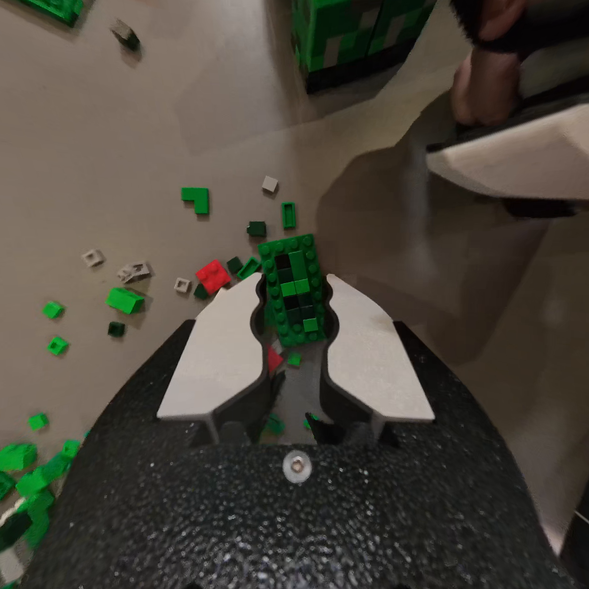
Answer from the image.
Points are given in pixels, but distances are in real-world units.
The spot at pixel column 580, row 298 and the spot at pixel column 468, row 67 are 6.5 inches apart.
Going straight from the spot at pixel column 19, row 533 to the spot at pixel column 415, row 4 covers 13.4 inches.
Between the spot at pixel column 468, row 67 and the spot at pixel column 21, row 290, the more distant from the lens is the spot at pixel column 21, row 290.
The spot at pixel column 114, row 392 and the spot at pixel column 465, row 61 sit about 10.7 inches from each other.
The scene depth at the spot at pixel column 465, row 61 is 4.9 inches.
